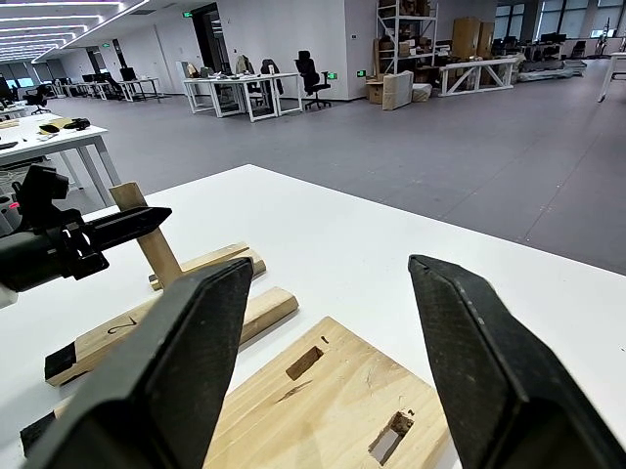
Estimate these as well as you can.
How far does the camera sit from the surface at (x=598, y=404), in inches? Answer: It's about 8.8 inches away.
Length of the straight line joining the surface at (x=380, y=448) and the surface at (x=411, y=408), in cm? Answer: ~3.5 centimeters
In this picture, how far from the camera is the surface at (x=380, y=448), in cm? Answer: Estimated at 19.4 centimeters.
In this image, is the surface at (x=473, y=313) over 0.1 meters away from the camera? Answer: No
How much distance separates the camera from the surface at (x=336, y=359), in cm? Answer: The camera is 25.2 centimeters from the surface at (x=336, y=359).
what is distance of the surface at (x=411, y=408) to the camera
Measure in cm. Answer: Around 21.1 centimeters.
